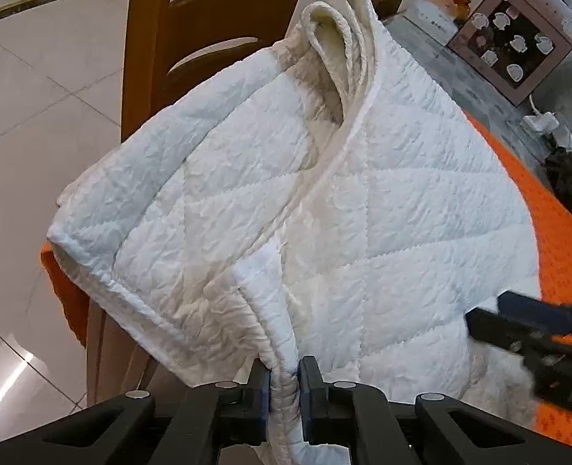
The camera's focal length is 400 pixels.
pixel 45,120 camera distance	115 cm
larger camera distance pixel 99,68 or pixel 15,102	pixel 99,68
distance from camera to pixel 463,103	67 cm
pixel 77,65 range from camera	138 cm
